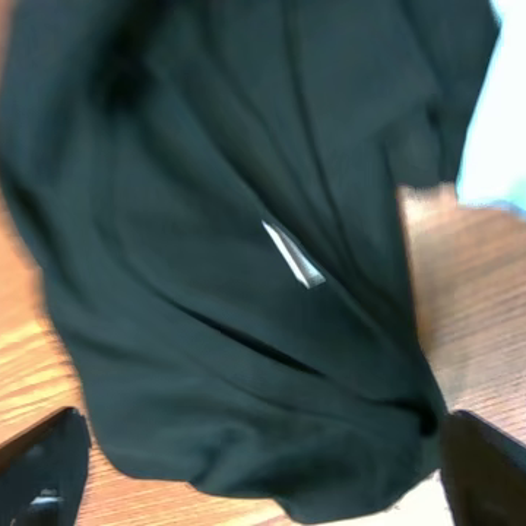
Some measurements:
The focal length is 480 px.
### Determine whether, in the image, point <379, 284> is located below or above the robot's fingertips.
Above

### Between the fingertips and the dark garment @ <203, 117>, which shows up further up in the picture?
The dark garment @ <203, 117>

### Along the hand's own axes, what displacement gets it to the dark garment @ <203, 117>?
2.8 cm to the left / 4.1 cm up / 15.2 cm forward

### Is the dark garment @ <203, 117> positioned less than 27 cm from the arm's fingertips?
Yes

